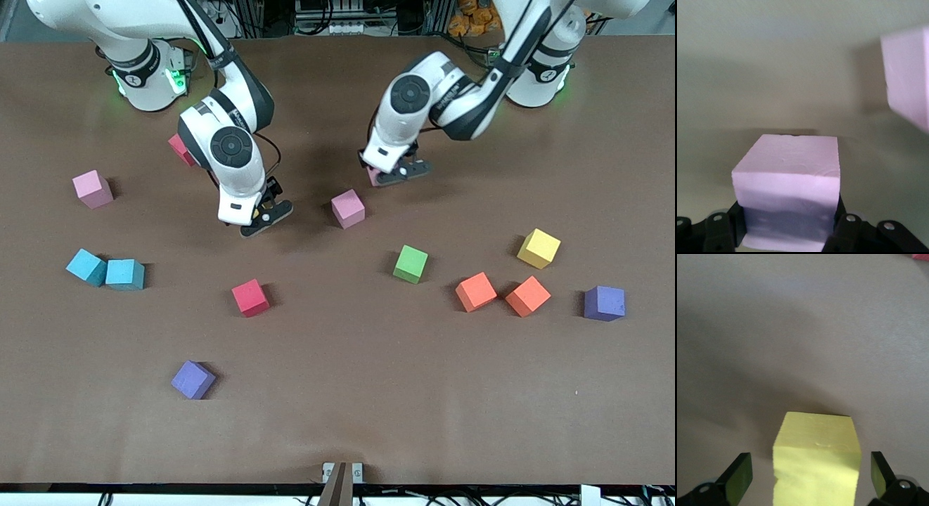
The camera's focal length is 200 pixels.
### Are my fingertips within 0.054 m of the yellow block at pixel (816, 458)? (Y/N)
Y

